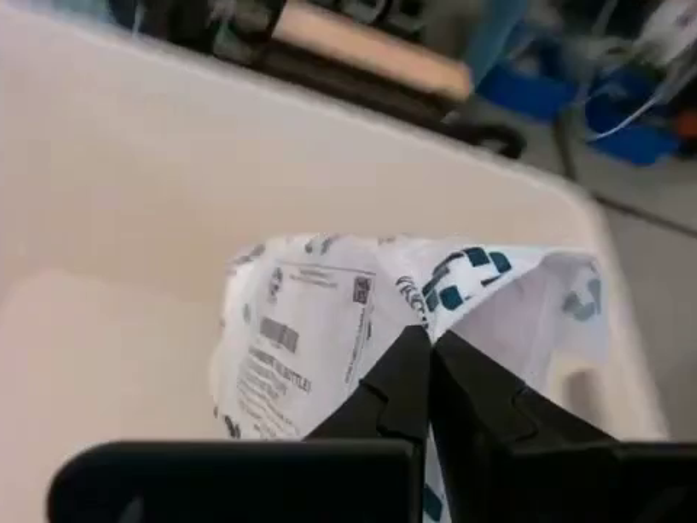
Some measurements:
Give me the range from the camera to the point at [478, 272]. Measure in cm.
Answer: 11.3 cm
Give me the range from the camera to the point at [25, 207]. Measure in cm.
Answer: 30.5 cm
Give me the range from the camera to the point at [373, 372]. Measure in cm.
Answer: 7.8 cm
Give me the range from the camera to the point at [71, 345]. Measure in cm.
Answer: 35.8 cm
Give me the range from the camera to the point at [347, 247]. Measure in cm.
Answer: 12.9 cm
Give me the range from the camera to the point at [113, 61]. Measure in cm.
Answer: 23.0 cm
